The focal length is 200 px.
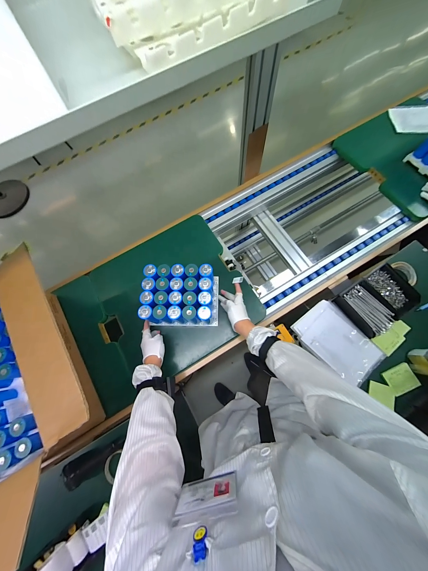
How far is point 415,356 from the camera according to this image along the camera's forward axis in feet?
2.123

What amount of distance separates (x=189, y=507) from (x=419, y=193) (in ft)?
4.140

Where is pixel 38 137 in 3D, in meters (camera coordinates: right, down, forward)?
(-0.623, -0.526, 0.727)

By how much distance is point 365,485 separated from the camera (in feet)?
0.719

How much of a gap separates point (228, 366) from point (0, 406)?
1.129 m

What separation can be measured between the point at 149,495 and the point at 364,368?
67.4cm

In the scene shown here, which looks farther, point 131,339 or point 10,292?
point 131,339

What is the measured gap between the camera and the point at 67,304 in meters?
0.771

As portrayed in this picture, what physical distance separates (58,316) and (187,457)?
38.51 inches

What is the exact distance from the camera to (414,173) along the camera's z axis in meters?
0.879

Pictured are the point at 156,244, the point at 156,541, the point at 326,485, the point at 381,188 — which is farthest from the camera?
the point at 381,188

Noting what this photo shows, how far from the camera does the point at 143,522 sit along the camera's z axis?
0.945 ft

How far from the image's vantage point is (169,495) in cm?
33.4

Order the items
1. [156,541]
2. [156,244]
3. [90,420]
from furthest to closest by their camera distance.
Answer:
1. [156,244]
2. [90,420]
3. [156,541]

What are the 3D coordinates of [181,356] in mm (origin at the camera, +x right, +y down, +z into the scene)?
(-114, 250, 717)

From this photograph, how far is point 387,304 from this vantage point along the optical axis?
672 millimetres

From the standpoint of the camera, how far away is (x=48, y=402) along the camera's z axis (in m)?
0.421

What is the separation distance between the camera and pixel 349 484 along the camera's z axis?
22.9 cm

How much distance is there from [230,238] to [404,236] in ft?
2.593

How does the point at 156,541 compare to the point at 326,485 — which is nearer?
the point at 326,485

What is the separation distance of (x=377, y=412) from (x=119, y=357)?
0.697m

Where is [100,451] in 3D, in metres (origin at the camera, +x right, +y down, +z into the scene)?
(-0.348, 0.508, 0.624)

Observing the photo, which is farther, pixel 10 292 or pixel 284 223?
pixel 284 223
